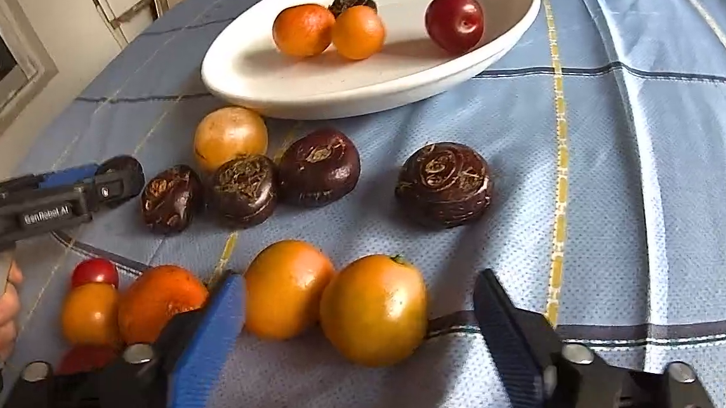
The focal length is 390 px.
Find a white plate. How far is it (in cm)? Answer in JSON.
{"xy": [247, 70], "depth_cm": 29.8}
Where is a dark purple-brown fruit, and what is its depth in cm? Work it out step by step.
Location: (444, 184)
Opposite edges: (396, 184), (490, 184)
Size in the image = 490 - 396 = 94 px
Physical size ~ 4.0 cm
Distance from the camera = focal length * physical size / size in the image = 390 * 4.0 / 94 = 16.6 cm
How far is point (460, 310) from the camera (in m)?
0.135
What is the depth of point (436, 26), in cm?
22.6
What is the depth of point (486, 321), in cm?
9.9
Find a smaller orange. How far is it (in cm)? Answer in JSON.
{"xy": [359, 33], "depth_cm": 24.9}
